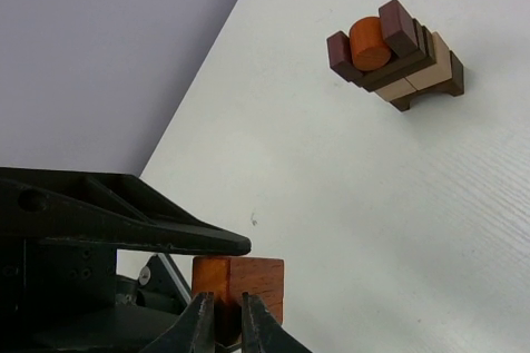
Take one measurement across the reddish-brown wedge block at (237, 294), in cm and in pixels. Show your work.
Real size ≈ 2.8 cm
Edges: (237, 257), (237, 342)
Size in the image = 342 - 257 = 85 px
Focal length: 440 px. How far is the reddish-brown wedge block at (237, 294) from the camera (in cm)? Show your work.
Distance from the camera = focal length * real size / size in the image = 440 * 2.8 / 85 = 14.5 cm
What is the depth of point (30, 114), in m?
0.671
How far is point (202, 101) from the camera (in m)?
0.681
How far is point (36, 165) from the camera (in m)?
0.726
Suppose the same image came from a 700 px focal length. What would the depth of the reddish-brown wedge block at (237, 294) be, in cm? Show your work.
Distance from the camera = focal length * real size / size in the image = 700 * 2.8 / 85 = 23.1 cm
